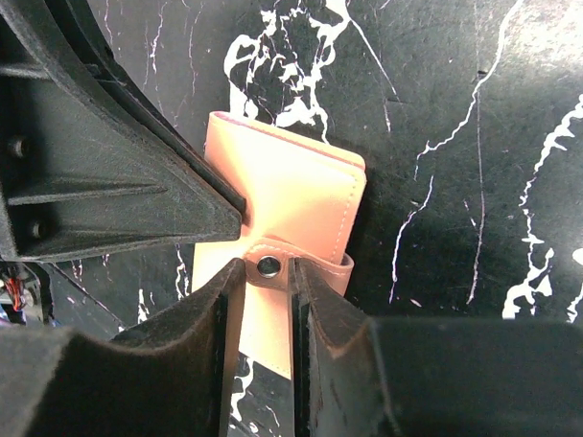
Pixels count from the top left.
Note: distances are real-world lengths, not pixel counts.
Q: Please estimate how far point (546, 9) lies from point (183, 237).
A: Around 13.7 centimeters.
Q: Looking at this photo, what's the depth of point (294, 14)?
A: Around 14.6 centimeters.
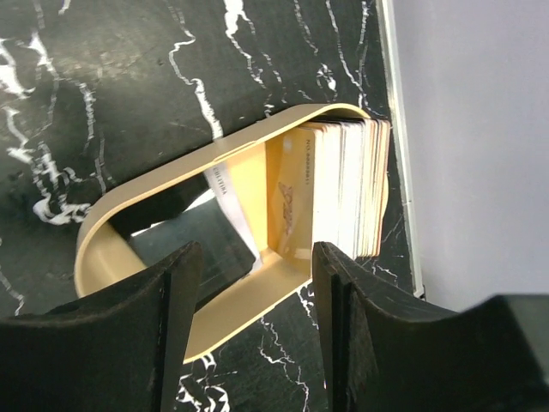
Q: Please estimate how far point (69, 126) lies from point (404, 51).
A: Around 27.0 centimeters.
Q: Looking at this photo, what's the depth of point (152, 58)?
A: Around 17.8 centimeters.
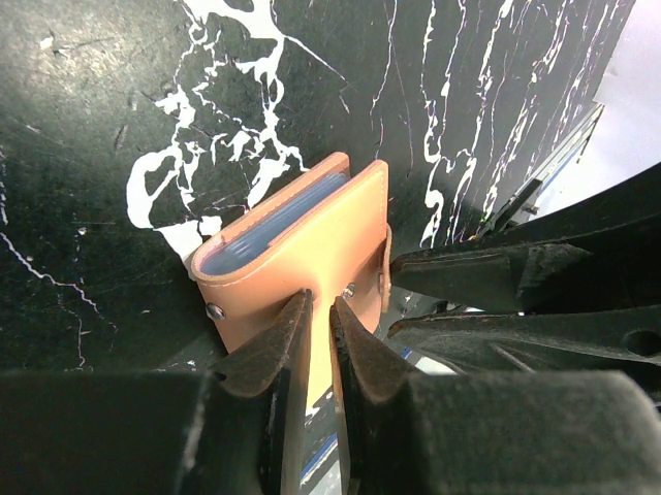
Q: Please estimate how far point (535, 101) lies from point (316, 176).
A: Around 25.5 centimeters.
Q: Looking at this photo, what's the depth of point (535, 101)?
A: Around 31.2 centimeters.
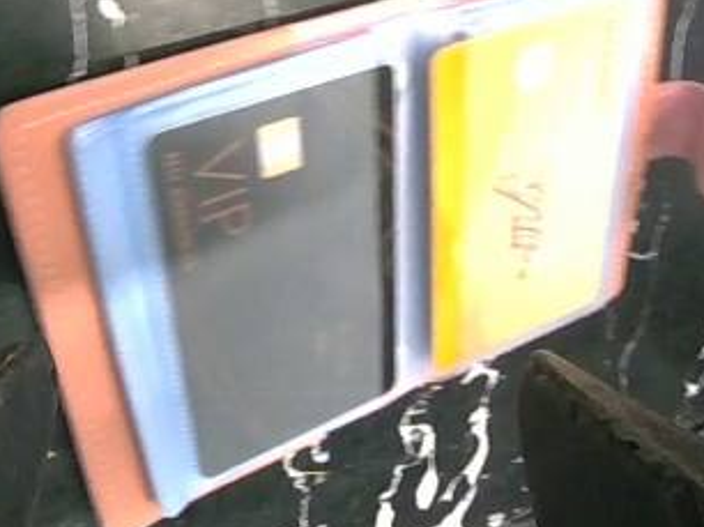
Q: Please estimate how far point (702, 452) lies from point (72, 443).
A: Around 13.2 centimeters.
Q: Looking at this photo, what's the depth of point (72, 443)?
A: Around 18.8 centimeters.
